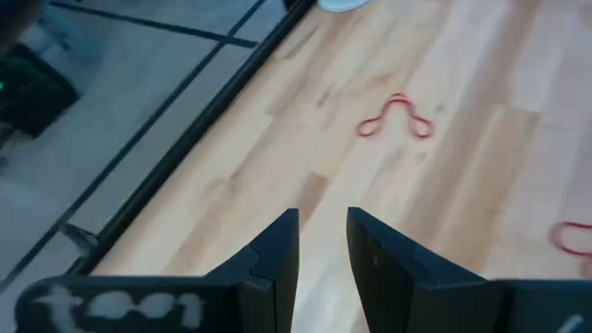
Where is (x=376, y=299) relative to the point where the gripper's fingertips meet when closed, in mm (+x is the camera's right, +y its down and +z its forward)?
(11, 15, -31)

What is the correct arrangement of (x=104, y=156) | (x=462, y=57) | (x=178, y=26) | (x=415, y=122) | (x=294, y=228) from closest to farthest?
(x=294, y=228) < (x=415, y=122) < (x=462, y=57) < (x=104, y=156) < (x=178, y=26)

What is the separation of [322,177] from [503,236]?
199 millimetres

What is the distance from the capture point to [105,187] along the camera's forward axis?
1.76 metres

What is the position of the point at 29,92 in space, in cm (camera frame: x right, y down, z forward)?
(-194.9, -56.3, 214.9)

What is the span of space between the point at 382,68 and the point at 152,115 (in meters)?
1.89

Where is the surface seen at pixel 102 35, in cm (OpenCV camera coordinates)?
(-185.6, -127.1, 281.0)

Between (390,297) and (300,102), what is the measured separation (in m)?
0.41

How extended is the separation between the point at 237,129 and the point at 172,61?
2.10 m

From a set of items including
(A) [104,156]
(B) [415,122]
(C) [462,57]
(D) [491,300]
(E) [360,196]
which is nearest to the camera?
(D) [491,300]

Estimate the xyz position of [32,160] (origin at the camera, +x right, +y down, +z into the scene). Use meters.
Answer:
(-1.891, -0.065, 2.113)

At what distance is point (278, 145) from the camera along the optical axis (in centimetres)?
42.2

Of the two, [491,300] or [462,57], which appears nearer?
[491,300]

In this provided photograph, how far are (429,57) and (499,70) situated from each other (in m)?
0.09

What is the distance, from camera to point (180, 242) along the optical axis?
385 mm

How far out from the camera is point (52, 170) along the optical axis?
2.00 m

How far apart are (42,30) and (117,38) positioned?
22.39 inches

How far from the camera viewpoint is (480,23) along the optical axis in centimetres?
43.6

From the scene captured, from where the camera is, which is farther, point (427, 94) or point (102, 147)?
point (102, 147)

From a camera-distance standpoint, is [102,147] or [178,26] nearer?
[102,147]

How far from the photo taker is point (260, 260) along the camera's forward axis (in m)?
0.07

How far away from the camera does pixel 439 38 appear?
17.45 inches

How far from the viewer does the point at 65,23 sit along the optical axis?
246.9 cm

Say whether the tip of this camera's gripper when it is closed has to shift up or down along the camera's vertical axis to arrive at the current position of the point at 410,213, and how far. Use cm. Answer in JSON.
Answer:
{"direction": "down", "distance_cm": 2.8}

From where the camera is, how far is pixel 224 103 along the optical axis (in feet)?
1.61

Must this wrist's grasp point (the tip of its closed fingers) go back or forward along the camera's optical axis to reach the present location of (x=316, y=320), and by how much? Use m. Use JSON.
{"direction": "forward", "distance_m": 0.186}

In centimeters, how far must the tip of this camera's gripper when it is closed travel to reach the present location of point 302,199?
26.0
